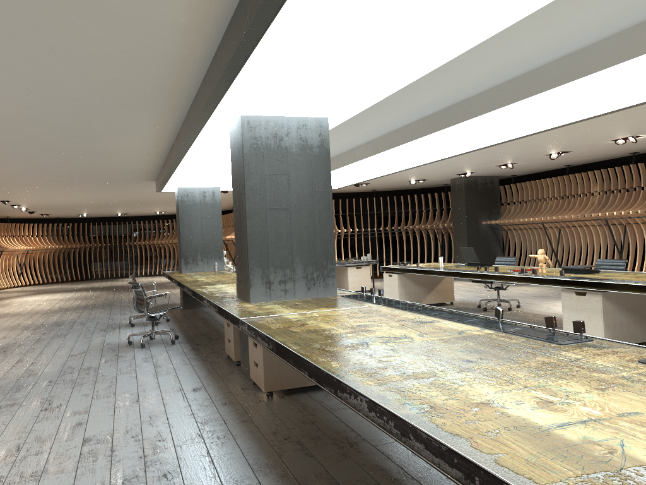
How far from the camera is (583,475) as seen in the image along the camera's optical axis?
1301mm

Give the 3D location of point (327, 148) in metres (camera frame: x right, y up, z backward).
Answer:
(0.04, 0.84, -5.61)

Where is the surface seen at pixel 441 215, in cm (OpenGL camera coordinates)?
(487, 70, -2290)

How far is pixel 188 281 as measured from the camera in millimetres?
8849

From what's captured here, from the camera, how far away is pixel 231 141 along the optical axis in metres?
5.82

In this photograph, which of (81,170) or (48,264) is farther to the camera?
(48,264)

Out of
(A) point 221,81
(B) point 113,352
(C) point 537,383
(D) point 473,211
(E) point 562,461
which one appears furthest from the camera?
(D) point 473,211

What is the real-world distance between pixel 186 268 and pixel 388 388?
10.0m

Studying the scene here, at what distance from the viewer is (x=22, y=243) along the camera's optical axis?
864 inches

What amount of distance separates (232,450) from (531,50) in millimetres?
3795

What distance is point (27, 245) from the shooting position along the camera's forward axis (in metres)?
22.1

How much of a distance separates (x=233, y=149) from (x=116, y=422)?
2804 mm

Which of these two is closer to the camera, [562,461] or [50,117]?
[562,461]

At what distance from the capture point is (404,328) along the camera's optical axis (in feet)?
11.4

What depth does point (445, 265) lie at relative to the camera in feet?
31.8

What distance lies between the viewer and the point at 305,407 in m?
4.43

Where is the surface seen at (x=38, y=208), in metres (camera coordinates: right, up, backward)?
(-9.41, 0.80, -18.53)

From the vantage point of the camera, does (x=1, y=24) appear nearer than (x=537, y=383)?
No

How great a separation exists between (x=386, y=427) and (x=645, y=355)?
133 cm

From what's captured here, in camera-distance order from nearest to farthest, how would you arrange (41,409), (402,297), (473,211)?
1. (41,409)
2. (402,297)
3. (473,211)

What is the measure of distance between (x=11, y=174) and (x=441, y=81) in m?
8.43

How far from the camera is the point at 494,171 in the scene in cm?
1392

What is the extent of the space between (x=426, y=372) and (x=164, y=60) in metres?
3.27
